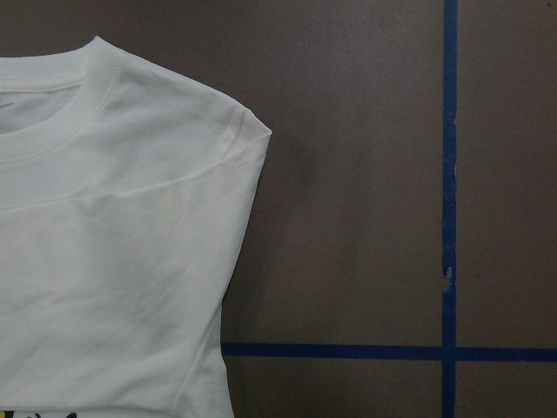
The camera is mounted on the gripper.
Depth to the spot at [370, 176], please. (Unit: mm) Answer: 305 mm
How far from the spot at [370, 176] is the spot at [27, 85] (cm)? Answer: 27.5 cm
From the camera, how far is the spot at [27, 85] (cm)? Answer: 31.3 cm
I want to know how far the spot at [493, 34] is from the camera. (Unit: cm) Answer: 30.8 cm
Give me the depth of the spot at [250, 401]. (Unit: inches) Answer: 11.7 in
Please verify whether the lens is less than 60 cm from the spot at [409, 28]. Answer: yes
